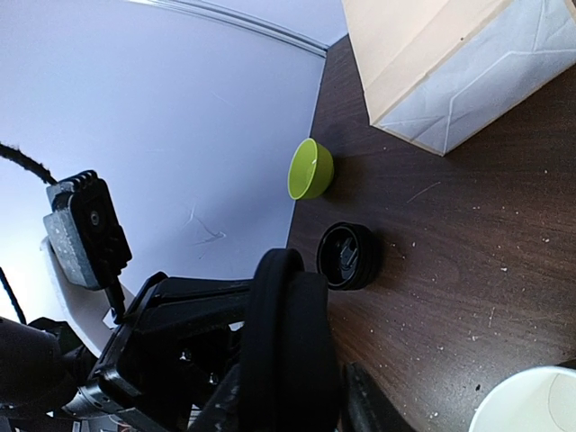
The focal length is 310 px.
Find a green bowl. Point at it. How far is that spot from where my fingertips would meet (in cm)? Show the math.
Where the fingertips would meet: at (297, 377), depth ≈ 9.2 cm
Green bowl: at (319, 166), depth ≈ 49.7 cm
Ahead = object depth − fingertip depth = 49.7 − 9.2 = 40.5 cm
Right of the fingertips ≈ 4.2 cm
Down from the fingertips ≈ -13.3 cm
Total distance = √(ahead² + right² + down²) = √(40.5² + 4.2² + (-13.3)²) = 42.8 cm
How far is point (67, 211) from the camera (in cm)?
10.8
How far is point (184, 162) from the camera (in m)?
0.634
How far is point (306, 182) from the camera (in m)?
0.583
